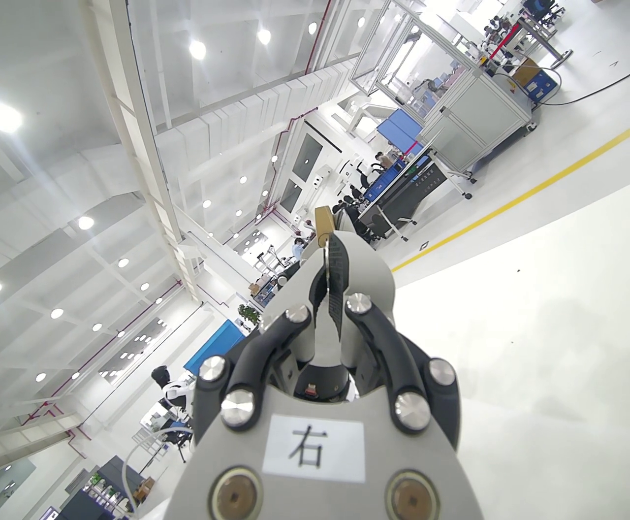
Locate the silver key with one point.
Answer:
[326, 266]

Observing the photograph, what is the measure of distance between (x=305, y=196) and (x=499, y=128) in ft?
16.71

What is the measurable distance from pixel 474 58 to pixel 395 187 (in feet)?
4.40

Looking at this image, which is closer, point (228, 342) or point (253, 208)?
point (228, 342)

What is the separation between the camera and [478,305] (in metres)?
0.34

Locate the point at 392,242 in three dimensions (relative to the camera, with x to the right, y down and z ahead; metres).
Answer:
(1.186, -0.004, 3.399)

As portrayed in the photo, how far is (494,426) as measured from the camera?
21.3cm

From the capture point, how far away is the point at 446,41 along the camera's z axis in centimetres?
194.0

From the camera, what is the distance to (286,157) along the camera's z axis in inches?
264.61

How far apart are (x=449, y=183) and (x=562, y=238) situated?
313.8cm

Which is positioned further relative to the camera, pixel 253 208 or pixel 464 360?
pixel 253 208

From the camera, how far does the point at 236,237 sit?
664.4 centimetres

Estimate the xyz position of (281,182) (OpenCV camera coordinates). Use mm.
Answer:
(-831, -1726, 6904)

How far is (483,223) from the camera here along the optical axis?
1.70m

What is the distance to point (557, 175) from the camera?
1314mm

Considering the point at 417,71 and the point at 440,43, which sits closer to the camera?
the point at 440,43

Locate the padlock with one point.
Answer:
(324, 225)

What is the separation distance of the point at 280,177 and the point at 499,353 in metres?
6.98

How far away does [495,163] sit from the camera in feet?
7.07
